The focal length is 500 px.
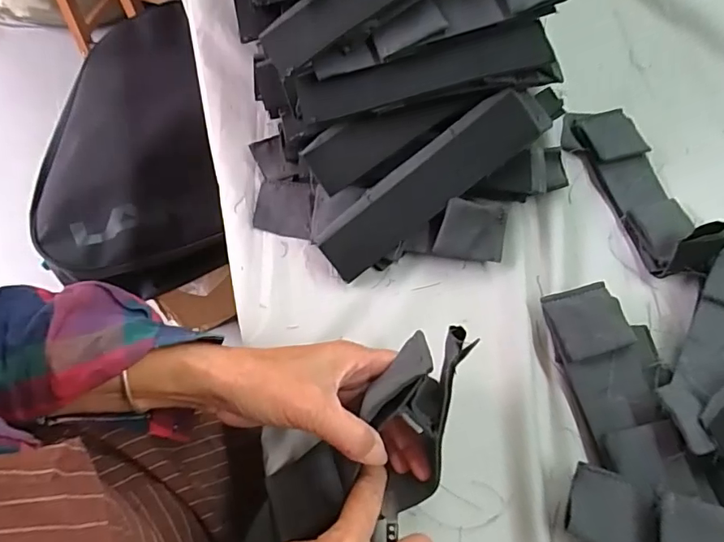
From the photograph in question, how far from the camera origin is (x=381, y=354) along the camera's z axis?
1.050 ft

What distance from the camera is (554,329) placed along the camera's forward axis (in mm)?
359

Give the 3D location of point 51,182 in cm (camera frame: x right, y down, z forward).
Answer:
(-51.5, -14.8, 82.9)

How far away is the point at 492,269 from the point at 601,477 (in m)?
0.160

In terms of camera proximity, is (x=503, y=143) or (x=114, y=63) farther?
(x=114, y=63)

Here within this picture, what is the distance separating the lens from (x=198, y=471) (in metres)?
0.399

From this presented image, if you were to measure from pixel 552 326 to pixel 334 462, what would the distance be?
18.0 centimetres

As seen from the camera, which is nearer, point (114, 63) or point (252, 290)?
point (252, 290)

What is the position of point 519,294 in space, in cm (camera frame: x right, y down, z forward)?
(12.2, 1.9, 38.7)

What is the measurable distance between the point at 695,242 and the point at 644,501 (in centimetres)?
18.2

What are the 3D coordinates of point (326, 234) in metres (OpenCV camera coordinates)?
(-0.027, -0.028, 0.385)

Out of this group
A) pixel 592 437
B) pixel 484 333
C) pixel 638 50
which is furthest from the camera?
pixel 638 50

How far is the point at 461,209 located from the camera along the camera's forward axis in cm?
37.5

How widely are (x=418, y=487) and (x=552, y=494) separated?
3.60 inches

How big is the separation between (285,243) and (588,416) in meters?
0.258

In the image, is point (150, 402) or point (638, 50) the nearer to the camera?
point (150, 402)

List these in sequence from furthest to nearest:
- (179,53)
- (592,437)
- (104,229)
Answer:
(179,53), (104,229), (592,437)

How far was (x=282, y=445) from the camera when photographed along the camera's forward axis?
0.339 m

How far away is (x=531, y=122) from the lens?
0.375m

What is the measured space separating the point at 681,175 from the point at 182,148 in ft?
2.363

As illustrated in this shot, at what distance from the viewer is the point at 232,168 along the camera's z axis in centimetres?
44.2

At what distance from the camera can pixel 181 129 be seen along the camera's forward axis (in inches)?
33.39

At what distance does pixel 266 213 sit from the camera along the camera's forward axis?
0.414 m
